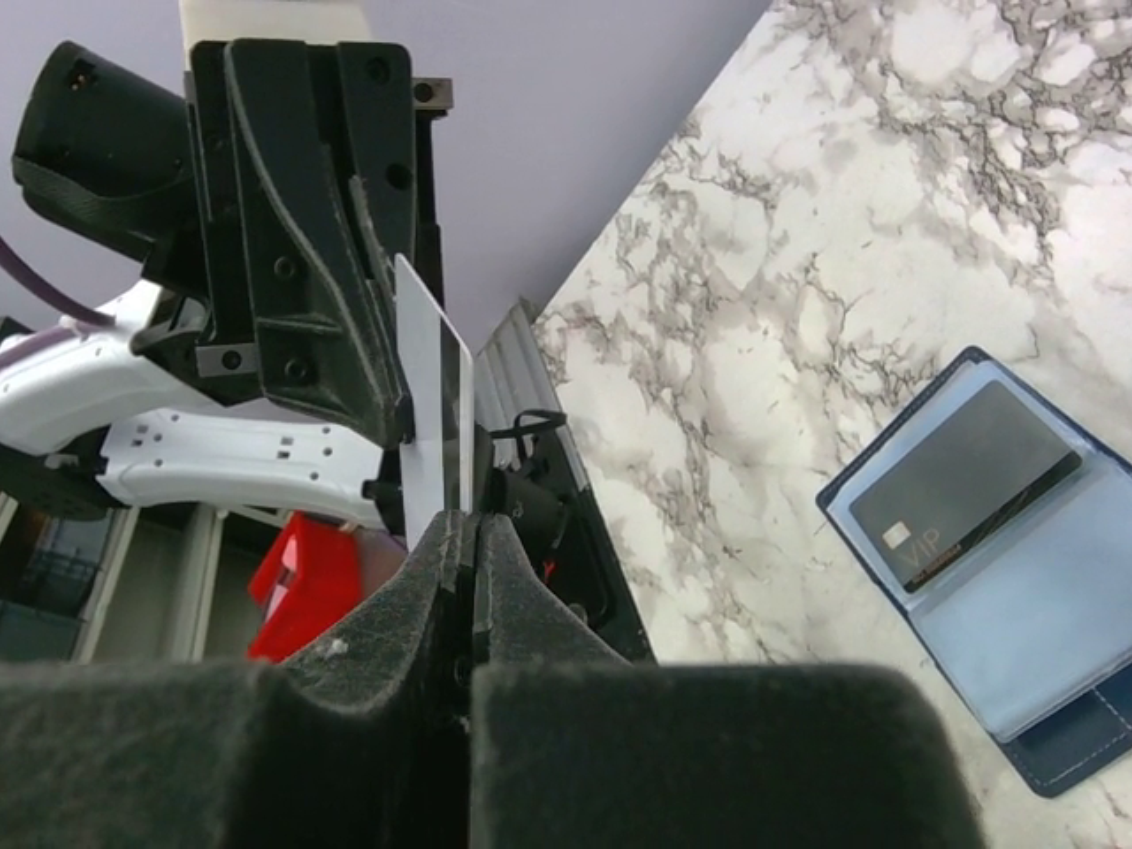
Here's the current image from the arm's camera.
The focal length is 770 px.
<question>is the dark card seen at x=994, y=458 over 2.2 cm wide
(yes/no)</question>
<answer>yes</answer>
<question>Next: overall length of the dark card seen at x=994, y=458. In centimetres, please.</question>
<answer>8.3 cm</answer>
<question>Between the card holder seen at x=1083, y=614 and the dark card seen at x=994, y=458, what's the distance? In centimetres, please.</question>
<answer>7.2 cm</answer>
